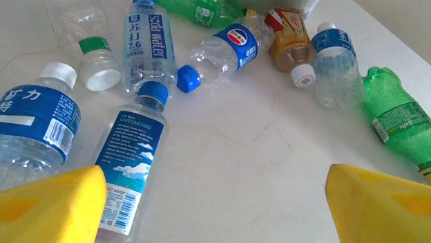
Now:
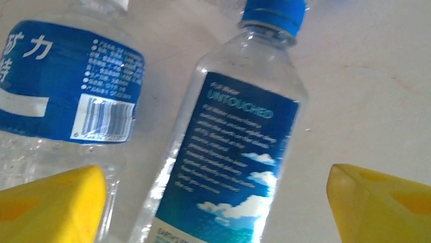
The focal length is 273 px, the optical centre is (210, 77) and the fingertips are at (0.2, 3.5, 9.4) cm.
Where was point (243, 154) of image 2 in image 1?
[137, 143]
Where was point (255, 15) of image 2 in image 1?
[144, 93]
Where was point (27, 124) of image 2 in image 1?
[19, 129]
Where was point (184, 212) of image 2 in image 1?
[106, 172]
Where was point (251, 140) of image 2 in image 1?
[141, 137]
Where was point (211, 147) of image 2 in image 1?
[121, 141]
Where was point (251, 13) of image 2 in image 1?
[141, 92]
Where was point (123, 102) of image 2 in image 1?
[70, 130]
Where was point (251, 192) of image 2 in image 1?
[141, 161]
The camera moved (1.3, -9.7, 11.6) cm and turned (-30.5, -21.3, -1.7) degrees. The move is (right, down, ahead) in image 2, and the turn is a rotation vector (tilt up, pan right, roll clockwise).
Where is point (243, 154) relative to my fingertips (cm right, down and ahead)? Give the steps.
Match in image 1: (137, 143)
Lens distortion: small
With the camera's turn undone = (137, 143) rotated by (30.5, 21.3, 1.7) degrees = (243, -8)
Parallax in y = -8 − 154 = -162 px
Pixels from centre = -8 − 77 = -85 px
Depth = (focal length × move down − pixels from centre × move ahead) ÷ parallax = (273 × (-9.7) − (-85) × 11.6) ÷ (-162) = (-2648.1 − (-986)) ÷ (-162) = -1662.1 ÷ (-162) = 10.3 cm
Right of the camera = (x − centre x) × depth ÷ focal length = (243 − 210) × 10.3 ÷ 273 = 1.2 cm
Down from the camera = (y − centre y) × depth ÷ focal length = (154 − 77) × 10.3 ÷ 273 = 2.9 cm
Offset = (right, down, depth) − fingertips = (1.2, 2.9, 10.3) − (0.2, 3.5, 9.4) = (1.0, -0.6, 0.9) cm
Would closing now pinch that exact spot? maybe
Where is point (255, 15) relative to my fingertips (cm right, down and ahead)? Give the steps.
Match in image 1: (144, 93)
Lens distortion: small
With the camera's turn undone = (144, 93) rotated by (30.5, 21.3, 1.7) degrees = (250, -64)
Parallax in y = -64 − 15 = -79 px
Pixels from centre = -64 − 77 = -141 px
Depth = (focal length × move down − pixels from centre × move ahead) ÷ parallax = (273 × (-9.7) − (-141) × 11.6) ÷ (-79) = (-2648.1 − (-1635.6)) ÷ (-79) = -1012.5 ÷ (-79) = 12.8 cm
Right of the camera = (x − centre x) × depth ÷ focal length = (255 − 210) × 12.8 ÷ 273 = 2.1 cm
Down from the camera = (y − centre y) × depth ÷ focal length = (15 − 77) × 12.8 ÷ 273 = -2.9 cm
Offset = (right, down, depth) − fingertips = (2.1, -2.9, 12.8) − (0.2, 3.5, 9.4) = (1.9, -6.4, 3.4) cm
Would closing now pinch that exact spot? no
